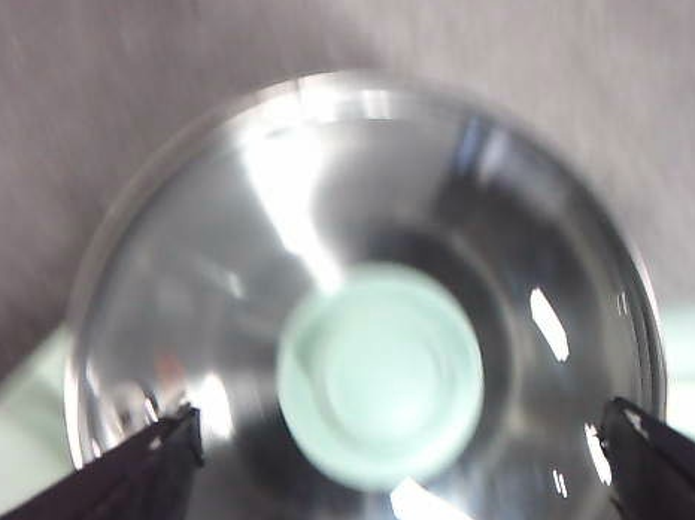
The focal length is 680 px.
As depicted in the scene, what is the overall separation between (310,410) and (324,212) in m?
0.07

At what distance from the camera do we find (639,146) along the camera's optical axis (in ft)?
1.11

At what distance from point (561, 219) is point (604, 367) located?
4.4 centimetres

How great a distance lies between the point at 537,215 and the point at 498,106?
0.17 metres

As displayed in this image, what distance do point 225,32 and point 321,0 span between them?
0.05 metres

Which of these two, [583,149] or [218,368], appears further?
[583,149]

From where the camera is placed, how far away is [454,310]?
0.508ft

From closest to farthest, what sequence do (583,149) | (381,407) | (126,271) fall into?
1. (381,407)
2. (126,271)
3. (583,149)

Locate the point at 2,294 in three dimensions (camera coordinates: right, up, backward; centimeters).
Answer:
(-16.0, -1.6, -33.1)

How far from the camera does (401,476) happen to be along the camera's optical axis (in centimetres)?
16.0

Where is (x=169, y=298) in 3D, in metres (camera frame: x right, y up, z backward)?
(-0.048, -0.010, -0.187)

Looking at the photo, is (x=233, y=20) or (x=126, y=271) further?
(x=233, y=20)

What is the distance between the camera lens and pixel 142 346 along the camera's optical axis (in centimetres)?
18.4

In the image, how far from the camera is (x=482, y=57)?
13.65 inches

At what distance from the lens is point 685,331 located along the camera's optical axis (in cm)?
20.9

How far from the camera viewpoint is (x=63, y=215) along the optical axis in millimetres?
336

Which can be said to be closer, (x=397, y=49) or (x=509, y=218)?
(x=509, y=218)

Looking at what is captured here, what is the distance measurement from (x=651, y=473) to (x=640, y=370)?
9.0 centimetres

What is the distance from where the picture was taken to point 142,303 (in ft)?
0.60

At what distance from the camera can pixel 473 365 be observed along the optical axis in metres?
0.16

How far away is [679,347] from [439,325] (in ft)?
0.35

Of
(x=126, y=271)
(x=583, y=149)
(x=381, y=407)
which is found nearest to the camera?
(x=381, y=407)

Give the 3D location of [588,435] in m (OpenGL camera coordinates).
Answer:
(0.068, -0.050, -0.187)
